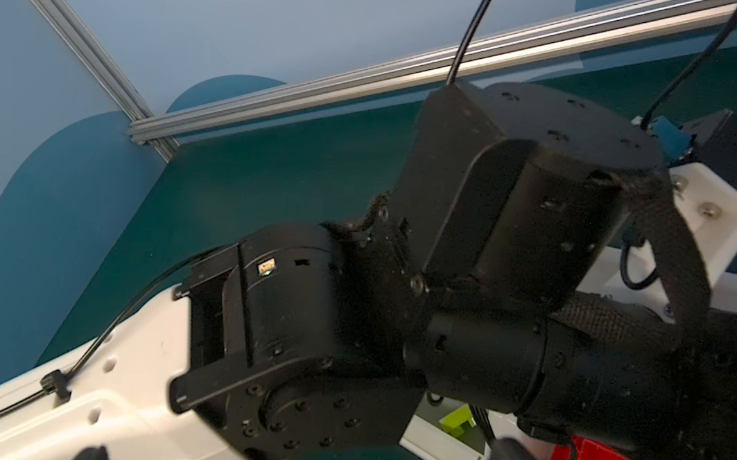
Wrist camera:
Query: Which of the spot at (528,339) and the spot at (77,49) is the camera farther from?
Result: the spot at (77,49)
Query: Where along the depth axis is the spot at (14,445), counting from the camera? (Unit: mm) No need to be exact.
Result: 165 millimetres
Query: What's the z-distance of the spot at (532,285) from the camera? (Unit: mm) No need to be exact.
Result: 174 millimetres
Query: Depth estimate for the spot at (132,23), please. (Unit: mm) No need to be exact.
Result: 733 millimetres
